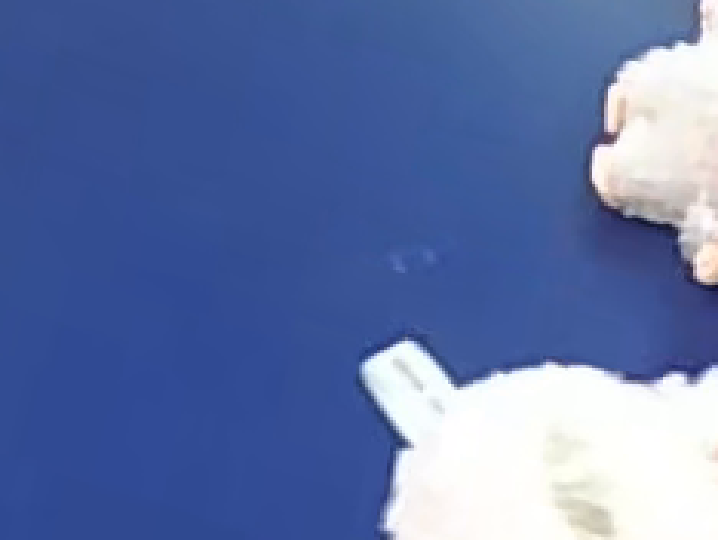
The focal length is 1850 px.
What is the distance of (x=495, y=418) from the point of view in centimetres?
35.6

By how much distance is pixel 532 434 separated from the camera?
0.35 metres

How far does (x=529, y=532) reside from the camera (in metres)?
0.33

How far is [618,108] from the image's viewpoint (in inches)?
23.03

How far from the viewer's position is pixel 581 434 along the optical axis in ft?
1.14

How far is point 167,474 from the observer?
0.52m

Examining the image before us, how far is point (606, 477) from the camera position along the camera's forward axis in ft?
1.12

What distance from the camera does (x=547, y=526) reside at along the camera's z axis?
33.1 centimetres

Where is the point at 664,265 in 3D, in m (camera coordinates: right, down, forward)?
(0.091, -0.001, 0.553)

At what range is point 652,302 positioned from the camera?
1.780ft
